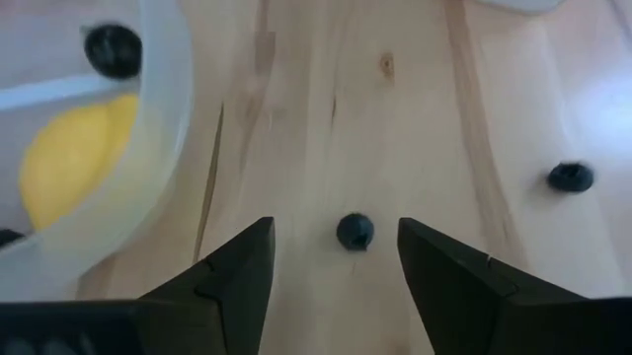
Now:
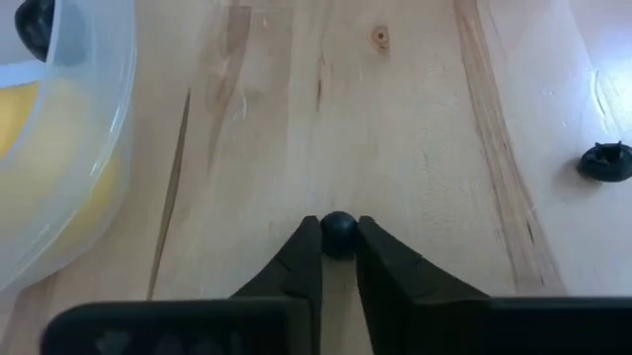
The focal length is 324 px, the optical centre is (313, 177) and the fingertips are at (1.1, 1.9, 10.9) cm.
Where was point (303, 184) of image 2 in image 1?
[319, 187]
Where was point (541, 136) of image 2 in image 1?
[518, 155]
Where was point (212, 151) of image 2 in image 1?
[243, 158]
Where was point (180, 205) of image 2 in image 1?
[216, 203]
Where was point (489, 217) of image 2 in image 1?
[475, 219]
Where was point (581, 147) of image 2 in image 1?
[549, 165]
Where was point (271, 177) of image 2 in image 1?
[292, 180]
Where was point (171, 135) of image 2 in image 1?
[208, 142]
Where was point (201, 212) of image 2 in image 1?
[234, 209]
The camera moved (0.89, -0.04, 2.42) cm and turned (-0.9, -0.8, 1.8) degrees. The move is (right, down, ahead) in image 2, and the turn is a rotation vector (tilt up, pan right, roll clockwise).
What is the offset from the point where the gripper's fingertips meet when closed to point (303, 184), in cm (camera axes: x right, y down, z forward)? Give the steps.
Same point in image 1: (319, 187)
Lens distortion: small
Corrected for the turn = (319, 187) rotated by (0.9, 0.8, -1.8) degrees = (324, 182)
Shift in x = 324 − 303 = 21 px
Pixels from centre = 324 − 313 = 11 px
Depth = (focal length × move right − pixels from centre × move ahead) ÷ shift = (324 × 0.89 − 11 × 2.42) ÷ 21 = (288.36 − 26.62) ÷ 21 = 261.74 ÷ 21 = 12.5 cm
Right of the camera = (x − centre x) × depth ÷ focal length = (303 − 313) × 12.5 ÷ 324 = -0.4 cm
Down from the camera = (y − centre y) × depth ÷ focal length = (184 − 177) × 12.5 ÷ 324 = 0.3 cm
Offset = (right, down, depth) − fingertips = (-0.4, 0.3, 12.5) − (1.1, 1.9, 10.9) = (-1.5, -1.6, 1.6) cm
Is that point where the fingertips would close? no
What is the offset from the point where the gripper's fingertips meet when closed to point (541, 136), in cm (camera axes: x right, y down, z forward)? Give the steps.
Same point in image 1: (518, 155)
Lens distortion: small
Corrected for the turn = (518, 155) rotated by (0.9, 0.8, -1.8) degrees = (524, 143)
Shift in x = 524 − 541 = -17 px
Pixels from centre = 524 − 313 = 211 px
Depth = (focal length × move right − pixels from centre × move ahead) ÷ shift = (324 × 0.89 − 211 × 2.42) ÷ (-17) = (288.36 − 510.62) ÷ (-17) = -222.26 ÷ (-17) = 13.1 cm
Right of the camera ≈ 9.4 cm
Down from the camera ≈ -1.7 cm
Offset = (right, down, depth) − fingertips = (9.4, -1.7, 13.1) − (1.1, 1.9, 10.9) = (8.3, -3.6, 2.2) cm
Is that point where the fingertips would close? no
